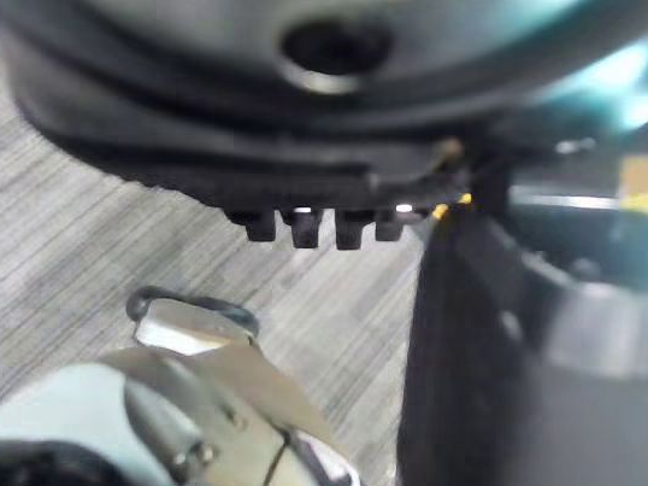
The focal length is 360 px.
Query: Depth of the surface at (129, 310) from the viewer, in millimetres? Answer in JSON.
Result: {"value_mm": 555}
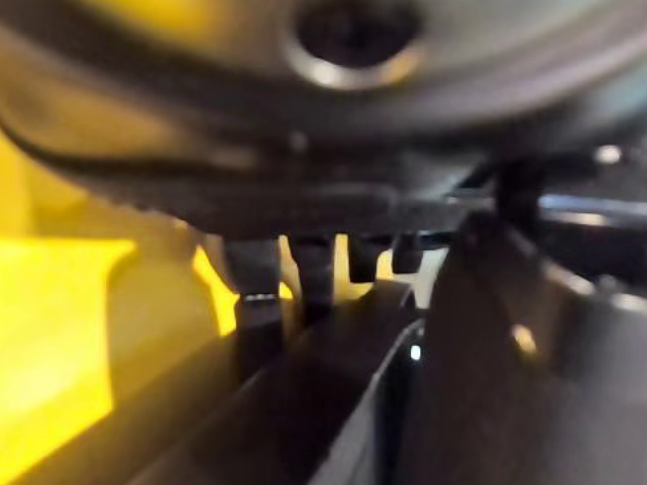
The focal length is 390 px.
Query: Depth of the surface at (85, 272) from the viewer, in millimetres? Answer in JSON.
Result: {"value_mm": 90}
